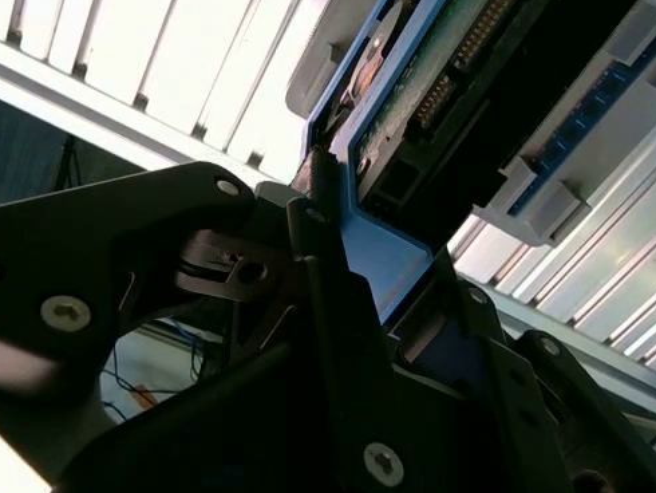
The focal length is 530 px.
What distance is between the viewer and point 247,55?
0.318 metres

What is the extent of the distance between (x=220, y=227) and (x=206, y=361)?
4.109 ft

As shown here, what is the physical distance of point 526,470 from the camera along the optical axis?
0.074 metres

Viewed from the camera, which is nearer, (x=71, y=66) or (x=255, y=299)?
(x=255, y=299)

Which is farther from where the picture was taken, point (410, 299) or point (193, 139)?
point (193, 139)

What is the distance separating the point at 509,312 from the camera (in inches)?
16.38

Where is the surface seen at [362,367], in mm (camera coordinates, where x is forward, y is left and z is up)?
(79, -5, -18)

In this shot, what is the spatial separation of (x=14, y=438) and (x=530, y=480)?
0.068 m

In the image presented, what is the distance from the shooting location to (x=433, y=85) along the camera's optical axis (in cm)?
11.6

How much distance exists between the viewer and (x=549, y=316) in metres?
0.418

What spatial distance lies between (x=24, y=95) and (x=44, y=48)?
0.114ft

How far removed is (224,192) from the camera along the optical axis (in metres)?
0.107

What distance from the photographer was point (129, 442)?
0.202ft

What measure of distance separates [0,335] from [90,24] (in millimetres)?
303

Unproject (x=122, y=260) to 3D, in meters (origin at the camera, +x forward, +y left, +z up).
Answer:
(0.088, 0.034, -0.002)

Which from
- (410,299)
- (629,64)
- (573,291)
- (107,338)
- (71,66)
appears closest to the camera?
(107,338)

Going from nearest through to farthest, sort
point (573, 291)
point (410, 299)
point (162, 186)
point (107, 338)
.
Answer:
point (107, 338) → point (162, 186) → point (410, 299) → point (573, 291)

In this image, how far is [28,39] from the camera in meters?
0.314

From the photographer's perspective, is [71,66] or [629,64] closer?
[629,64]

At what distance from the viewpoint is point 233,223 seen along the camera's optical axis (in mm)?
108

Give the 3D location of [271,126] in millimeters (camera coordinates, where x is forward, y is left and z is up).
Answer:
(341, 37, 77)

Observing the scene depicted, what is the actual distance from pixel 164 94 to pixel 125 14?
50 millimetres
